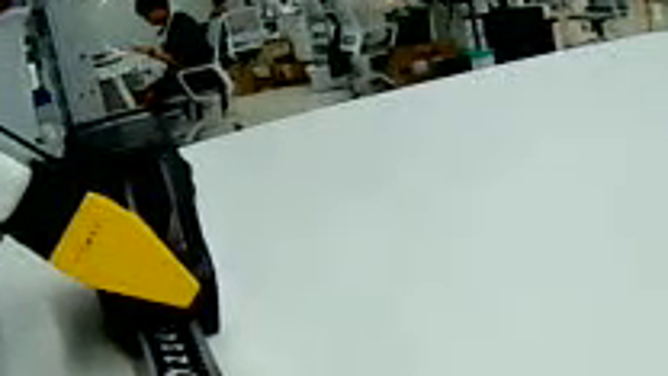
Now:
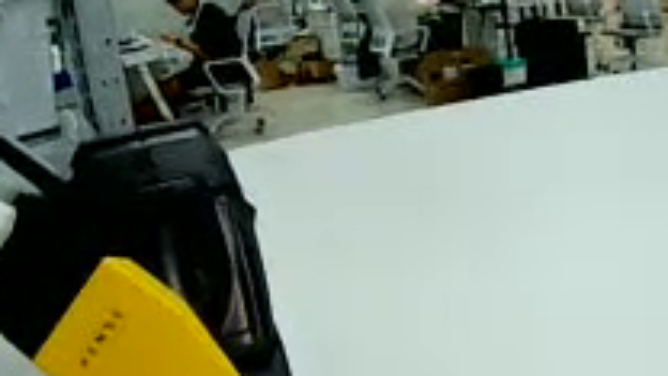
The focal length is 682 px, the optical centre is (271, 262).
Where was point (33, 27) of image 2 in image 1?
[11, 45]
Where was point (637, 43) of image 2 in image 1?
[604, 25]
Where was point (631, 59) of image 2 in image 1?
[596, 40]
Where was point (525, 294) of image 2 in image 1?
[407, 223]
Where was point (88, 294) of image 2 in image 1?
[76, 211]
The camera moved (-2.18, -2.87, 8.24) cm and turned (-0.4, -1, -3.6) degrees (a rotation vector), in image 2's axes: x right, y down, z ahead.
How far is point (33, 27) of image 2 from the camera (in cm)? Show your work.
Same point in image 1: (11, 45)
Lens distortion: too large to triangulate
Depth by eye ~ 108.5 cm
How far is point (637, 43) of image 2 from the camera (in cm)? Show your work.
Same point in image 1: (604, 25)
Lens distortion: too large to triangulate
Depth by eye ~ 474.9 cm
